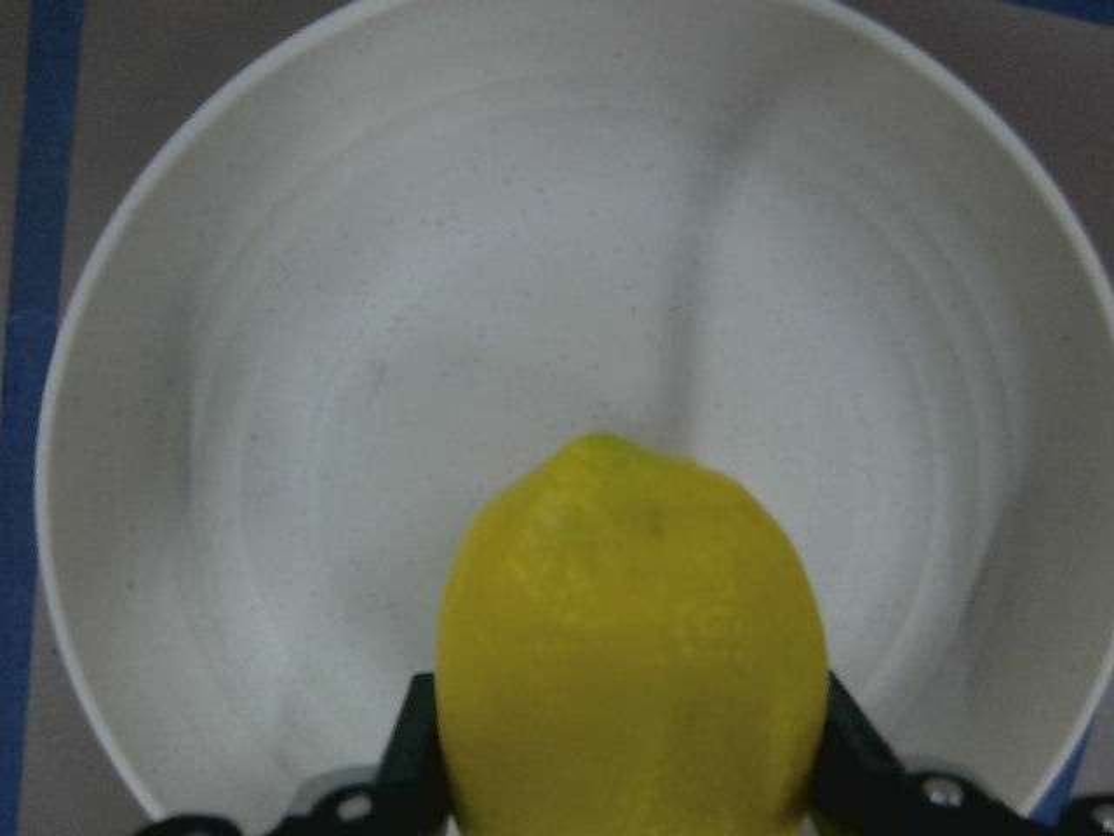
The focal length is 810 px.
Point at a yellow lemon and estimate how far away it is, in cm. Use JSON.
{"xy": [632, 660], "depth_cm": 12.5}
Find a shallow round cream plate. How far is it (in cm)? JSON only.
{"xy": [462, 235], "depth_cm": 15.6}
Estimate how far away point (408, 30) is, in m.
0.132
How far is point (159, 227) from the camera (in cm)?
13.6
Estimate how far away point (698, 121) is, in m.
0.149
